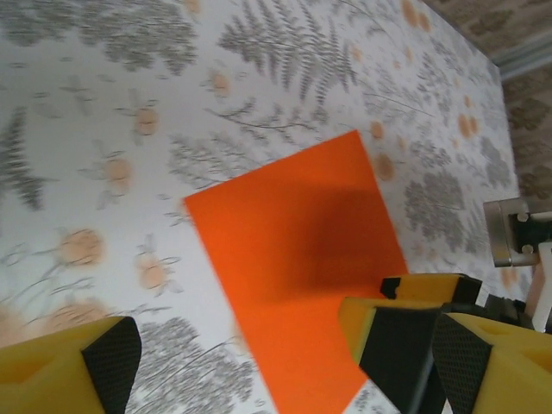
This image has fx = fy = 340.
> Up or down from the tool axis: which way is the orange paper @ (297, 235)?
down
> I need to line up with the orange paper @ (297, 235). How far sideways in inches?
0.5 in to the right
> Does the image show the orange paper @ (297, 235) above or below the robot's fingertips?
above
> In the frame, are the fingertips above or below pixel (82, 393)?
above
